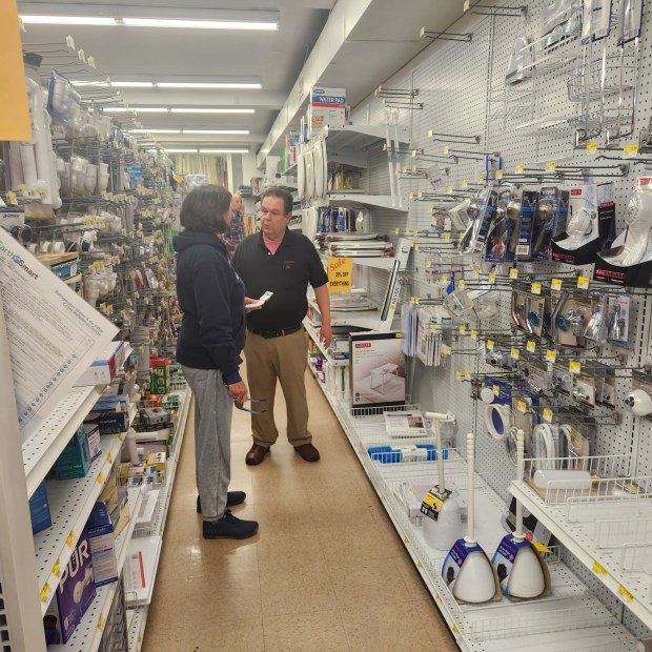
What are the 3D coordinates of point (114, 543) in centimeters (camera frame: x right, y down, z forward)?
(-69, 70, 178)

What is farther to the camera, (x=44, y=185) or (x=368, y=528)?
(x=368, y=528)

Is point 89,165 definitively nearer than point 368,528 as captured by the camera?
Yes

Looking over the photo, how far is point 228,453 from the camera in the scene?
284cm

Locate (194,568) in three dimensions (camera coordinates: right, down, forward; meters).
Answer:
(-0.66, 1.20, 2.73)

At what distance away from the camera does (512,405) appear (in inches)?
95.1

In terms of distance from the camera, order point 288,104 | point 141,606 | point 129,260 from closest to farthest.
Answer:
point 141,606, point 129,260, point 288,104

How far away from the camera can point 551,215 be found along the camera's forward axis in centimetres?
205

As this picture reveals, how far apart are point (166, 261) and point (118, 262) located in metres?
2.81

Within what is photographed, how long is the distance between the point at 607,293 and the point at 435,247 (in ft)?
5.50

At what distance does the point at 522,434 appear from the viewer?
1861 millimetres

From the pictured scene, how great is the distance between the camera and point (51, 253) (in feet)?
6.76

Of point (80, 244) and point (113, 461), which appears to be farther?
point (80, 244)

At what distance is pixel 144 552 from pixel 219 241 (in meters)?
1.53

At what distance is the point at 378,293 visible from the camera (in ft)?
17.9

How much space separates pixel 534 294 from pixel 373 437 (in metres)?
1.76

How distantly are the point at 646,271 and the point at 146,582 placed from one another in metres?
2.28

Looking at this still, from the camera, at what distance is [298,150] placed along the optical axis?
20.0 ft

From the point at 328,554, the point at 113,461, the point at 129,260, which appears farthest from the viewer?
the point at 129,260

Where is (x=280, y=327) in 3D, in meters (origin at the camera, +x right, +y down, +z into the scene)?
(-0.31, 0.01, 3.73)

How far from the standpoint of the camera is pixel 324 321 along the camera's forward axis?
3.92 meters

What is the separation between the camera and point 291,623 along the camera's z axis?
234 centimetres

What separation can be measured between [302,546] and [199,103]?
7.80m
